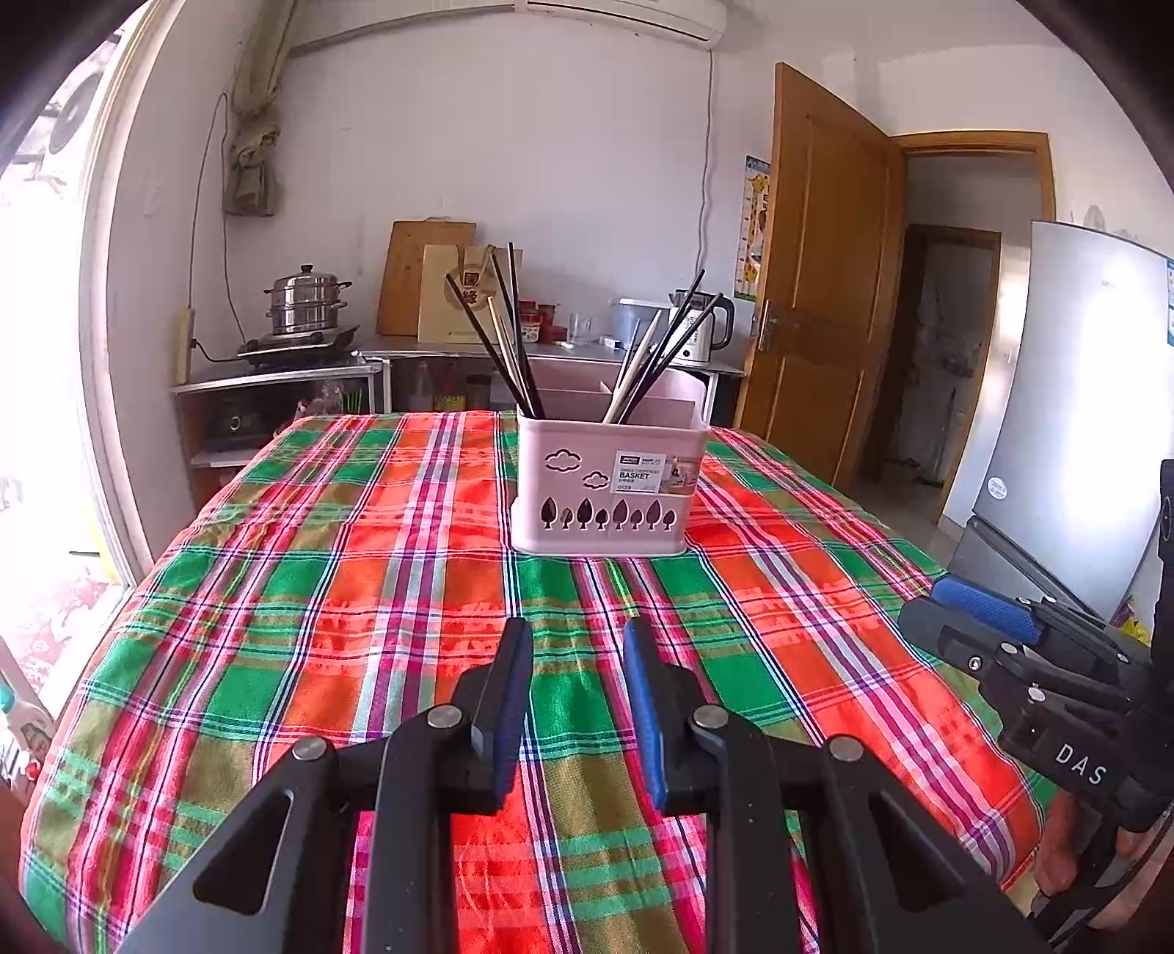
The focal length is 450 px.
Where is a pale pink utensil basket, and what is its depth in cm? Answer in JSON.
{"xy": [609, 475], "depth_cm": 33.4}
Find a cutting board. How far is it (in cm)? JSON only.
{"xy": [409, 236], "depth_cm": 129.6}
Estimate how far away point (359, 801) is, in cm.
6.2
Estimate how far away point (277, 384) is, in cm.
114.3
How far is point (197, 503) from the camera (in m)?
1.103
